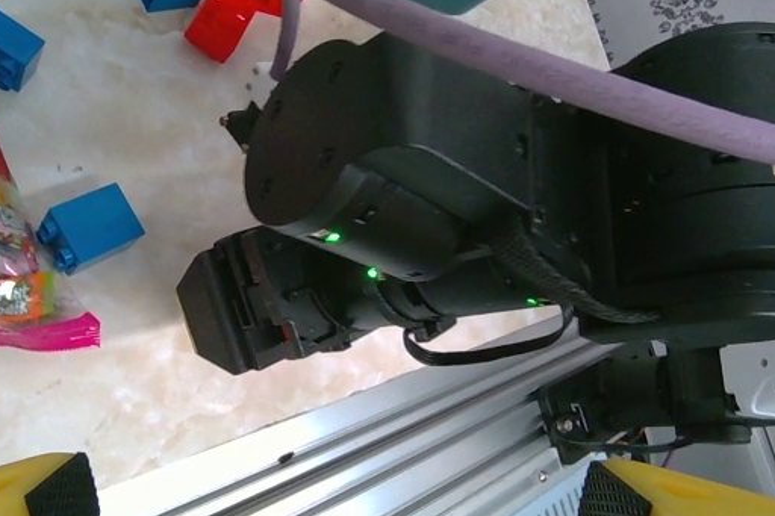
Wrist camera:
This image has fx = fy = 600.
What distance is the blue brick at [93, 226] from the camera at?
Options: 30 cm | 54 cm | 17 cm | 10 cm
30 cm

Compared to 1.5 cm, is the blue brick at [93, 226] wider?
Options: No | Yes
Yes

How far is the blue brick at [93, 226] from the red lego at [217, 29]?
Options: 17 cm | 9 cm | 5 cm | 3 cm
17 cm

What's the end-to-end length of the blue brick at [93, 226]?
Options: 22 cm | 10 cm | 5 cm
5 cm

